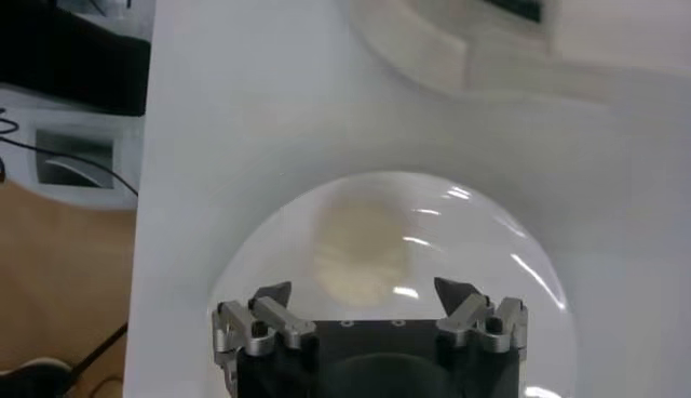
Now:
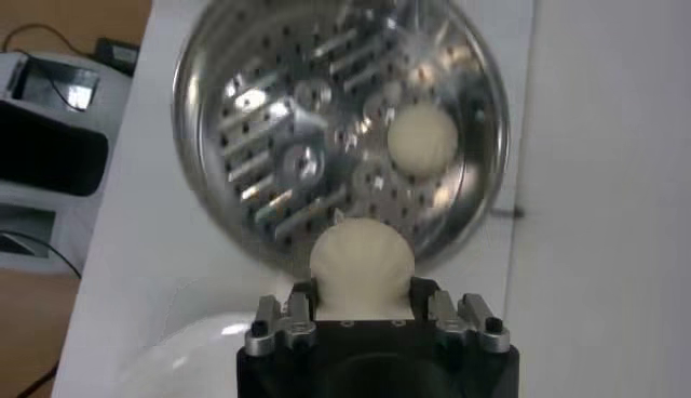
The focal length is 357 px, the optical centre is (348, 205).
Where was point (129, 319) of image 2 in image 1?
[215, 199]
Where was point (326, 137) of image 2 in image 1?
out of view
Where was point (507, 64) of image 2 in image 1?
out of view
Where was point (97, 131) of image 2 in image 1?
[141, 38]
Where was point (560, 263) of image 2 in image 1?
out of view
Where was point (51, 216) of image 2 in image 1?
[109, 143]
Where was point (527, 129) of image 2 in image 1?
out of view
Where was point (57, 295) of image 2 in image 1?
[130, 236]
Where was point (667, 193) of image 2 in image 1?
out of view
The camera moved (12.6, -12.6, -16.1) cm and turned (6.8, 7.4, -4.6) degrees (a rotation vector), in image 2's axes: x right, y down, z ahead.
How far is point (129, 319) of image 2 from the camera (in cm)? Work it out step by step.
In image 1: (215, 199)
Lens distortion: small
With the camera's turn undone = (215, 199) rotated by (-6.8, -7.4, 4.6) degrees = (158, 229)
Disparity in y = 229 − 319 = -90 px
Pixels from centre = 229 − 205 = 24 px
Depth = (focal length × move down − pixels from centre × move ahead) / disparity = (357 × (-12.6) − 24 × (-16.1)) / (-90) = (-4498.2 − (-386.4)) / (-90) = -4111.8 / (-90) = 45.7 cm
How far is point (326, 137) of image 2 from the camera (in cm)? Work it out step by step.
In image 1: out of view, so can't triangulate
Estimated depth ≈ 37.4 cm
